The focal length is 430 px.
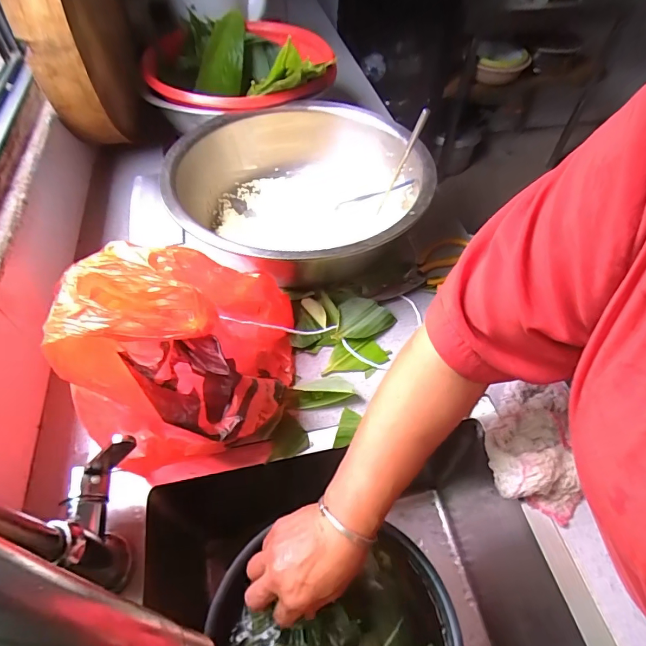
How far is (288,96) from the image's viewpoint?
2.168 ft

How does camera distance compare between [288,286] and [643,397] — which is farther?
[288,286]

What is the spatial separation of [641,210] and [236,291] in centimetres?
36.0

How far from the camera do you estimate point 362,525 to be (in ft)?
1.20

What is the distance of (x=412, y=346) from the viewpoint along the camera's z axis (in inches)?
14.93

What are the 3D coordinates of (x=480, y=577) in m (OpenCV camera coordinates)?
(0.208, 0.335, 0.567)

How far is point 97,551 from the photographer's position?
35.8 centimetres

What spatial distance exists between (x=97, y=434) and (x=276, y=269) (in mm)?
264

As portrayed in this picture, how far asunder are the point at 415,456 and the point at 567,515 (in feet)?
0.57

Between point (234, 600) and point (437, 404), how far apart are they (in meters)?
0.28

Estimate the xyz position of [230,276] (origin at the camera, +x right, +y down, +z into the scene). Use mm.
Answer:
(-98, -50, 454)

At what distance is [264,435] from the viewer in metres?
0.46

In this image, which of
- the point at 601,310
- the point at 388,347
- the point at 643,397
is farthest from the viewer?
the point at 388,347

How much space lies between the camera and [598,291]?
0.787 feet

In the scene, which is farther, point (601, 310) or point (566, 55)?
point (566, 55)

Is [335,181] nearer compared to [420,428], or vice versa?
[420,428]

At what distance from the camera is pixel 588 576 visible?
0.38 meters

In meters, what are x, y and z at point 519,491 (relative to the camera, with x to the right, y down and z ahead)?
(0.187, 0.160, 0.407)

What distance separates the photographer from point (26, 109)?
56.8 centimetres

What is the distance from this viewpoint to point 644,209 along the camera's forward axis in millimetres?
204

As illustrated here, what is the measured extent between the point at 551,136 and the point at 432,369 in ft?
7.60

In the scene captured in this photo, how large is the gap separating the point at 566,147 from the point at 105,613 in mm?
2267

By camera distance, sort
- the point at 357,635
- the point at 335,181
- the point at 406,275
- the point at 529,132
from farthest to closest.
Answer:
the point at 529,132 > the point at 335,181 > the point at 406,275 > the point at 357,635
